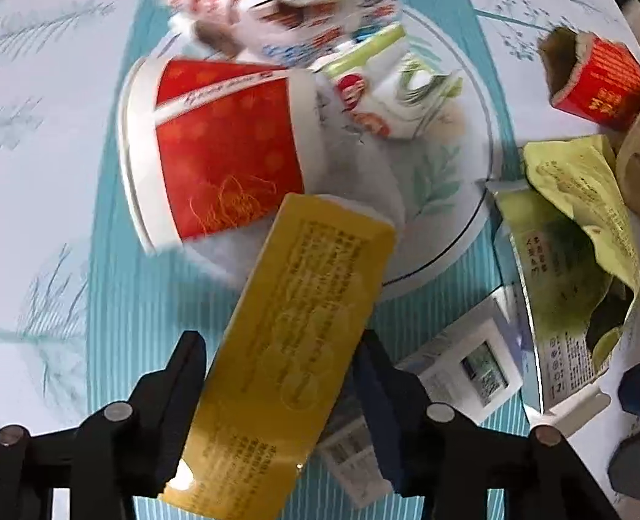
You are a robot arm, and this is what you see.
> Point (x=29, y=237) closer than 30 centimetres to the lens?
Yes
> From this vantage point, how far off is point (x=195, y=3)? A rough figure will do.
14 centimetres
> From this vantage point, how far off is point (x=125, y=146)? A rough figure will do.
12 centimetres
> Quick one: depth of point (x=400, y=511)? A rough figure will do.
16 centimetres
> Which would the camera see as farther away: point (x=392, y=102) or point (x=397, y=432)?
Point (x=392, y=102)
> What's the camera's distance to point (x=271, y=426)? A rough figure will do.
11 centimetres
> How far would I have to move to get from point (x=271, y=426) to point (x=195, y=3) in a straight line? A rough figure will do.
18 centimetres
